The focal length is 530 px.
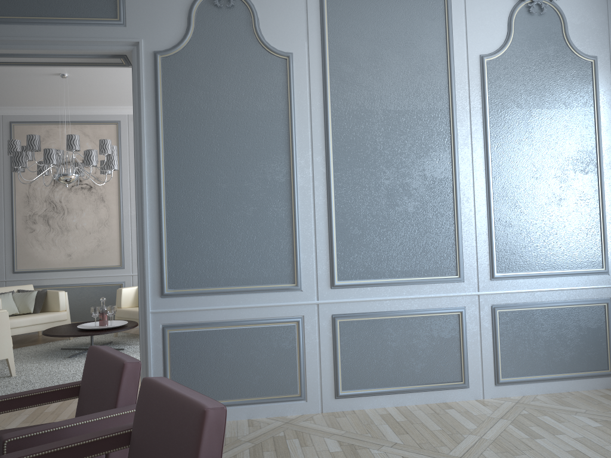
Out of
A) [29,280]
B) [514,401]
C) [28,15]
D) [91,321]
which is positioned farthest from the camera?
[29,280]

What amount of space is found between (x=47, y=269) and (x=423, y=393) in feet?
16.4

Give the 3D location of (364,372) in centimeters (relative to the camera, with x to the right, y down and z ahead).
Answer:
(36, 93, 322)

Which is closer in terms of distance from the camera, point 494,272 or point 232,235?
point 232,235

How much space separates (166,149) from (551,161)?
2435 millimetres

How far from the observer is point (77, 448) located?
1.61 meters

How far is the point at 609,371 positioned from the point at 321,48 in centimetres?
277

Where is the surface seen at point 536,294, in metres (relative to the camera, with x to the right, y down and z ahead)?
(1.48, 0.48, 3.39)

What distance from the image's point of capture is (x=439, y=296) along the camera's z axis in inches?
130

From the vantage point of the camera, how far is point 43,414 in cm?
334

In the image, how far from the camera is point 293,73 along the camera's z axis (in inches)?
127

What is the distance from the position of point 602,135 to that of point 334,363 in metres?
2.31

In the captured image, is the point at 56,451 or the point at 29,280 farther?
the point at 29,280

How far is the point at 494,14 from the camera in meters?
3.42

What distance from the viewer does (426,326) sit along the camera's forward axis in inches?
129

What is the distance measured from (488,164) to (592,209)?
77cm

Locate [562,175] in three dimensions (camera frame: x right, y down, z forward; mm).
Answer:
(1676, -291, 3445)

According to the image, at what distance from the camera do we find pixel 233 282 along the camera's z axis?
313cm

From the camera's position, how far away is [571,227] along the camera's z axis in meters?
3.44

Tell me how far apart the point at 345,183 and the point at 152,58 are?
136 cm

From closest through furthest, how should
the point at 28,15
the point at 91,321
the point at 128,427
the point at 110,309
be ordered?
the point at 128,427 < the point at 28,15 < the point at 110,309 < the point at 91,321

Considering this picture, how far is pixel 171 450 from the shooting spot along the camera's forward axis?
1459 mm

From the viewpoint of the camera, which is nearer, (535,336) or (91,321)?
(535,336)
